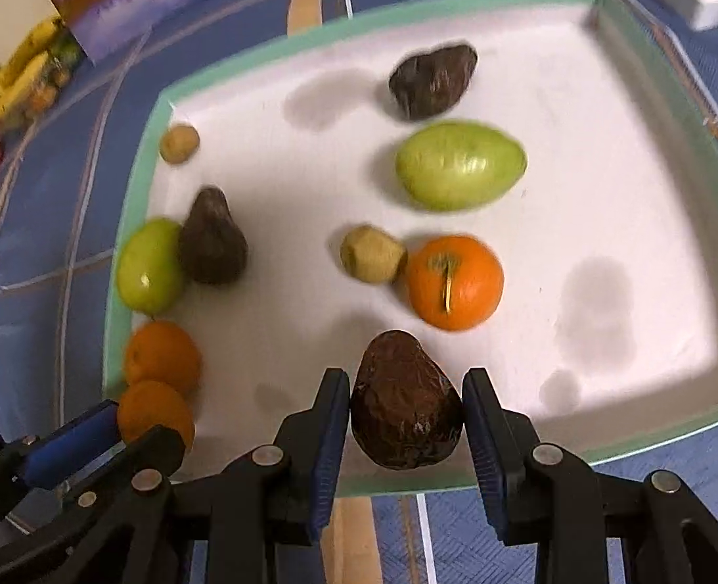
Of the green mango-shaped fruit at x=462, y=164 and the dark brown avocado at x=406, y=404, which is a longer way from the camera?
The green mango-shaped fruit is deeper.
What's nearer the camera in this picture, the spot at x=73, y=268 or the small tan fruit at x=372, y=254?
The small tan fruit at x=372, y=254, by the look of it.
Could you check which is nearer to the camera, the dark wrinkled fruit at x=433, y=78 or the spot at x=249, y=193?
That would be the dark wrinkled fruit at x=433, y=78.
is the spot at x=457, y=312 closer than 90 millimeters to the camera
no
